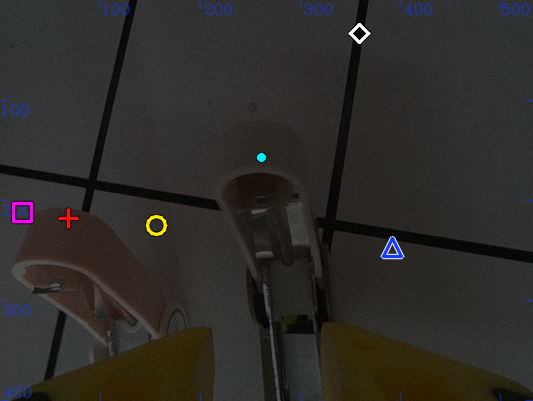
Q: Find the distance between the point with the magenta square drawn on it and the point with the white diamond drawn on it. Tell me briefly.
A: approx 16 cm
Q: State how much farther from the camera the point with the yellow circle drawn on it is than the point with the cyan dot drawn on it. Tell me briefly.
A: 8 cm behind.
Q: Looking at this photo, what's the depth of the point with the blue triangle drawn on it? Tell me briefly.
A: The camera is 16 cm from the point with the blue triangle drawn on it.
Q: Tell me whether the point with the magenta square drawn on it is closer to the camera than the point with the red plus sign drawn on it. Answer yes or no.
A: No
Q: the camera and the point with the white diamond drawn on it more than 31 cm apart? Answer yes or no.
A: No
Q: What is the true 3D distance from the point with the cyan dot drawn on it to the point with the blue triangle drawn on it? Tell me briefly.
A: I get 8 cm.
